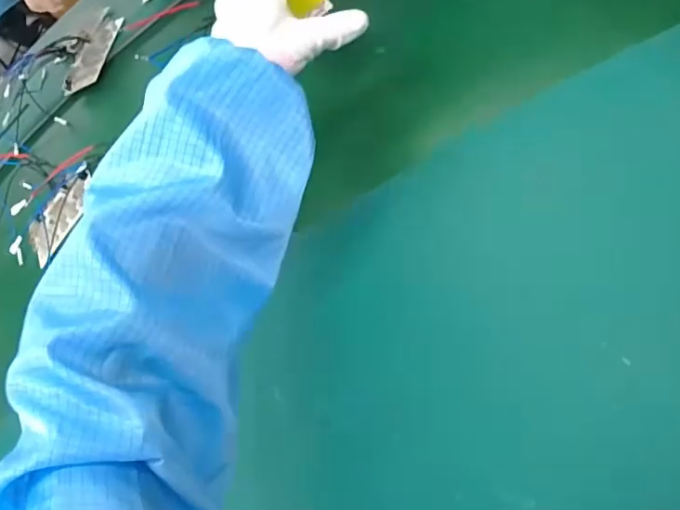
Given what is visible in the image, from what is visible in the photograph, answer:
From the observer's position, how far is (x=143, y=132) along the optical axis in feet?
1.01

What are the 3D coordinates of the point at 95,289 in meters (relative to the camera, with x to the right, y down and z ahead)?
(-0.119, 0.016, 0.260)

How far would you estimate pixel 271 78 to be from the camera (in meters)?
0.33

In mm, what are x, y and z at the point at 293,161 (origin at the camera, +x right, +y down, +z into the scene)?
(-29, -57, 347)

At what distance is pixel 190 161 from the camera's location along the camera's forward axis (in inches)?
12.15

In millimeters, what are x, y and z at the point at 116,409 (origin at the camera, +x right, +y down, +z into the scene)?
(-101, 67, 234)

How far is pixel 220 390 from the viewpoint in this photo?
304mm

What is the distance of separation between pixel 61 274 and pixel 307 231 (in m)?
0.23

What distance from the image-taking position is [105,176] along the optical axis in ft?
1.02

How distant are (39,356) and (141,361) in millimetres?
55

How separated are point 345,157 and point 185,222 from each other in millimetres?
199

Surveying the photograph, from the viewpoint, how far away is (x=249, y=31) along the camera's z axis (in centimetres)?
35.8

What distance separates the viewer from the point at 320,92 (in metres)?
0.54

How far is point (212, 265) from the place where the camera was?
32.6cm

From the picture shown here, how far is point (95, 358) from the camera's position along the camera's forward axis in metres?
0.25
